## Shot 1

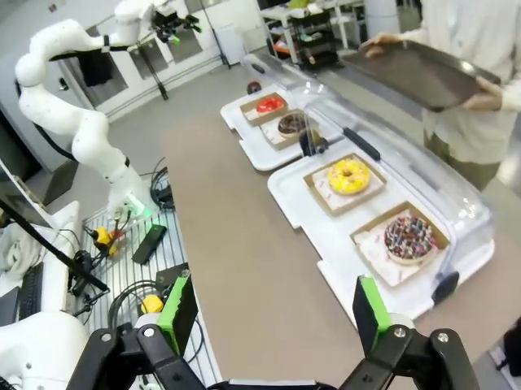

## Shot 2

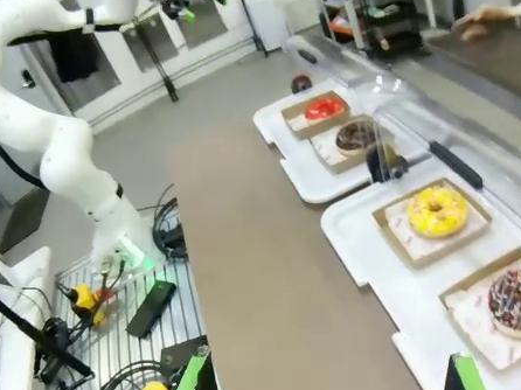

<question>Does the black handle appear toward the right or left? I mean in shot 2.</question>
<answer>Right</answer>
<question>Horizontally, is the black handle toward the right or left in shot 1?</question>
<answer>Right</answer>
